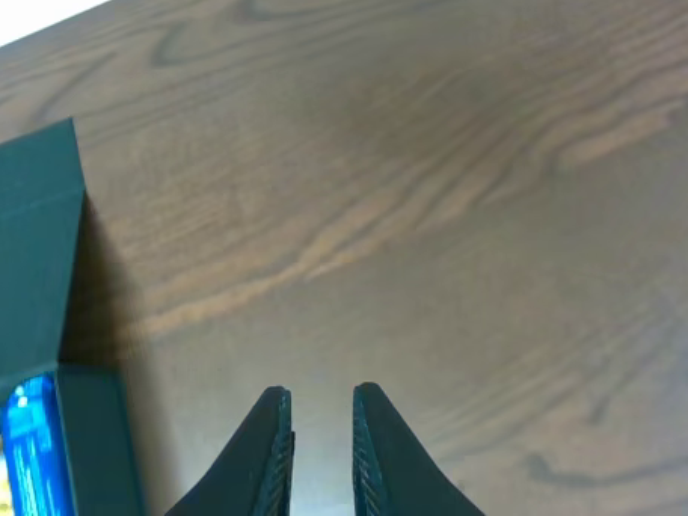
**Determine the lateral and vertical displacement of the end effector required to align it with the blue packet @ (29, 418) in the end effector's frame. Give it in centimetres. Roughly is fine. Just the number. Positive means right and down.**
[-18, 16]

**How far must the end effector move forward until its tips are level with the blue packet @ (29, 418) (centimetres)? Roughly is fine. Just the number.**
16

